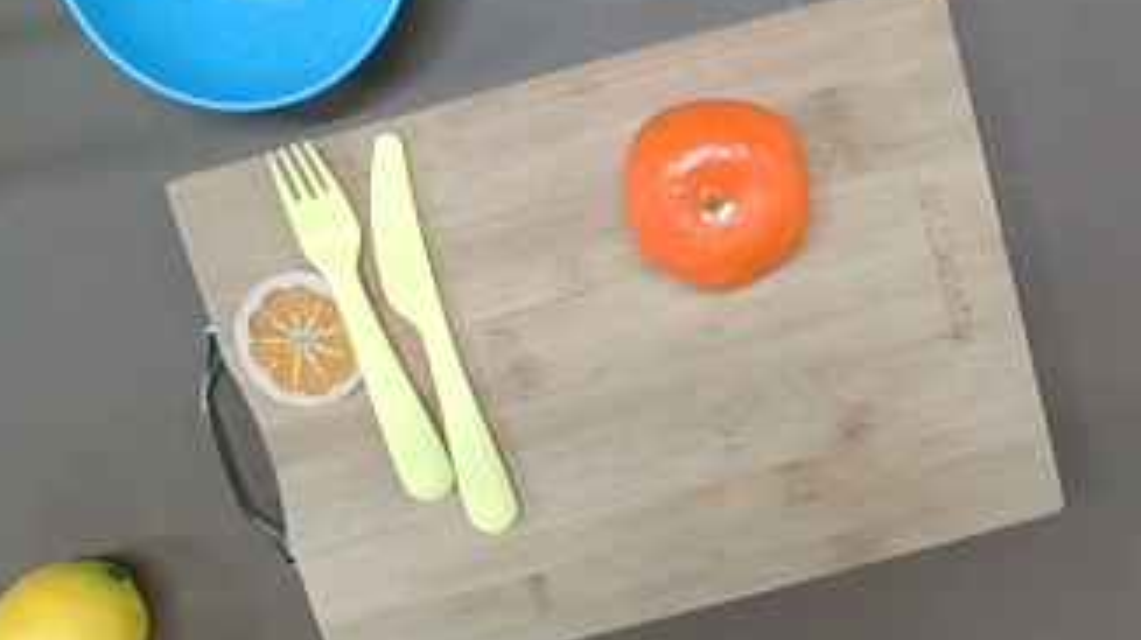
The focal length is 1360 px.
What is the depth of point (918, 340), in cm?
57.3
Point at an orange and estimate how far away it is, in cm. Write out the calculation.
Pixel: (719, 169)
Endpoints: (703, 98), (730, 285)
Size in pixels = √((730 − 703)² + (285 − 98)²) = 189 px
True size ≈ 7.2 cm
Distance from the camera = focal length × true size / size in pixels = 1360 × 7.2 / 189 = 51.8 cm
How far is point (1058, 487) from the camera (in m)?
0.588
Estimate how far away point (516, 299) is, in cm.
56.3
